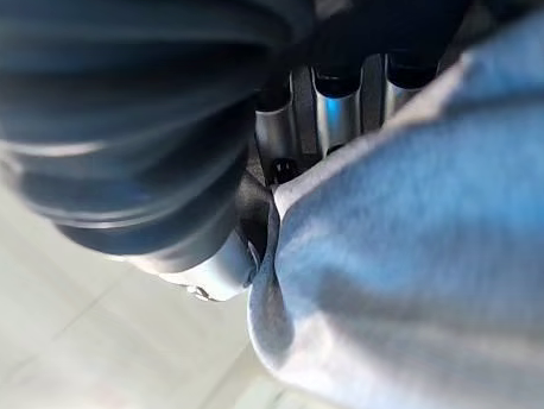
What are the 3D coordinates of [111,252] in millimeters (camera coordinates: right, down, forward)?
(-32, 10, 78)

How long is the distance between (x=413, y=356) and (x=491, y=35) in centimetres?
6.7

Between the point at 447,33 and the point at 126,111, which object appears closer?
the point at 126,111

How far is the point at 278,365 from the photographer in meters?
0.096

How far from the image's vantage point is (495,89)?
7.0 cm

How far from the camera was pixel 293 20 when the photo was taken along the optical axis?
0.207 ft

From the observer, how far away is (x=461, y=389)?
67 mm

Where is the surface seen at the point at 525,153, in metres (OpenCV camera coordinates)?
(0.045, -0.009, 0.065)

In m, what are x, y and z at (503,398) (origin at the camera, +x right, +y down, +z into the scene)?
(0.039, 0.033, 0.062)

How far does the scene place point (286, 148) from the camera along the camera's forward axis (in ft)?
0.334

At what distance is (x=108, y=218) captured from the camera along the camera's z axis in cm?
6.9

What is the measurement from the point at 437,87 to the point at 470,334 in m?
0.051

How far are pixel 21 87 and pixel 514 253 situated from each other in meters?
0.083

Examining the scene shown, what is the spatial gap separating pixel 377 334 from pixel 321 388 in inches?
0.83

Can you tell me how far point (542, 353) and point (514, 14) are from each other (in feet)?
0.207

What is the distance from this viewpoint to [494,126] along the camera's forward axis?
2.69 inches

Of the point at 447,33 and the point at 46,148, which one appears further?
the point at 447,33

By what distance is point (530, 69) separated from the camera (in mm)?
66

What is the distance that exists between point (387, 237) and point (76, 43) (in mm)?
66

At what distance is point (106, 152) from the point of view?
6.0 cm
